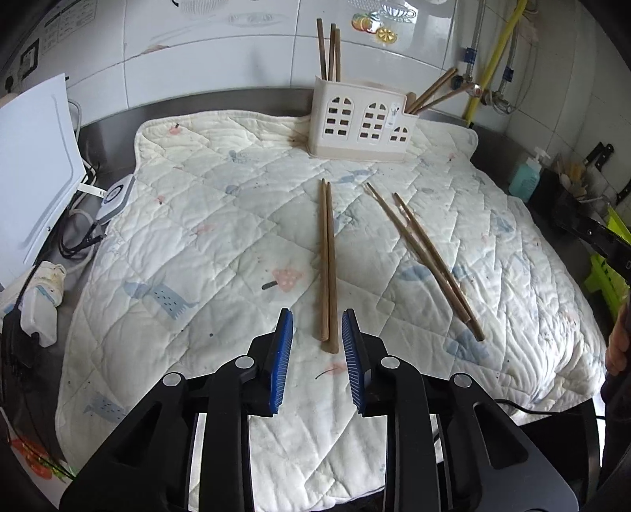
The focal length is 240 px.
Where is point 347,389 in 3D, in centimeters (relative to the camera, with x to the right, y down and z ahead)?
(2.2, 9.9, 15.8)

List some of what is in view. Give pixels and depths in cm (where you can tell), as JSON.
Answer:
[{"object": "knife rack", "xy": [592, 173]}, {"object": "quilted white mat", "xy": [205, 251], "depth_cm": 22.9}, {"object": "white utensil holder", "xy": [364, 122], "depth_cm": 35.9}]

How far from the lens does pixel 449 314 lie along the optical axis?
21.0 centimetres

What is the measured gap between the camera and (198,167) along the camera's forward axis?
0.34m

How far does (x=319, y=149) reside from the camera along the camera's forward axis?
0.39 metres

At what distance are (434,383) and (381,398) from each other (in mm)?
21

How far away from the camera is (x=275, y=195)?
0.30m

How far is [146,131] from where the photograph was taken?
12.63 inches

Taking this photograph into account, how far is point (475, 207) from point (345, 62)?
36.5 cm

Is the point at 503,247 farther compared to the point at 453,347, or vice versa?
the point at 503,247

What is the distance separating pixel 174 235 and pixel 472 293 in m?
0.34

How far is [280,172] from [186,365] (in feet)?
0.96

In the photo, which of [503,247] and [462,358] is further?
[503,247]

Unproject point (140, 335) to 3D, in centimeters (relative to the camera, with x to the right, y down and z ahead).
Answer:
(-15.0, 6.9, 15.7)

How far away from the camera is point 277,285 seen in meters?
0.21

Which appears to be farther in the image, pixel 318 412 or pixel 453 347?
pixel 453 347

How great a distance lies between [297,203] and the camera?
11.73 inches

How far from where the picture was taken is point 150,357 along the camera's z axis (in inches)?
5.82
